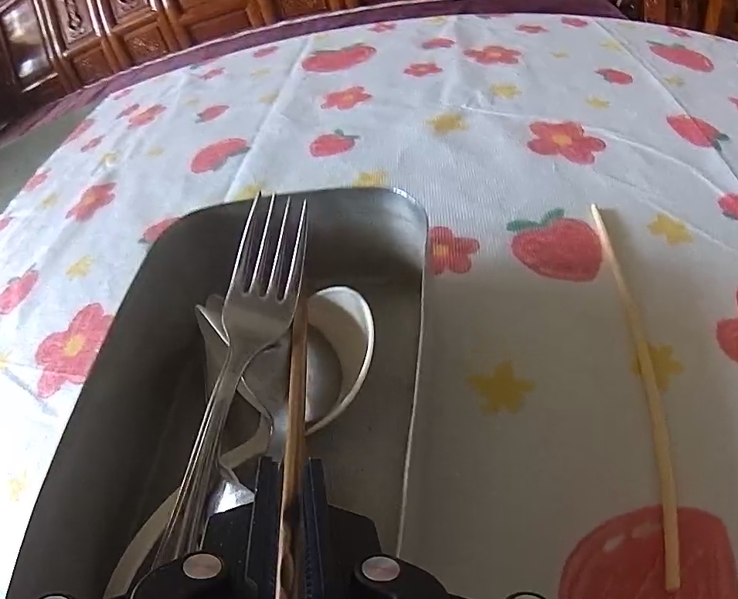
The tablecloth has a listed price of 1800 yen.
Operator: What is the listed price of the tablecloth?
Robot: The tablecloth's listed price is 1800 yen.
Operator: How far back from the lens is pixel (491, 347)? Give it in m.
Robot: ~0.20 meters.
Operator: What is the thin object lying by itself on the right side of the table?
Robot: A wooden chopstick or stick
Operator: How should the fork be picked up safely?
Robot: Grip it by the handle and keep clear of the pointed tines.
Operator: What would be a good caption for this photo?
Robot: Gripper sorting utensils on a strawberry-print tablecloth
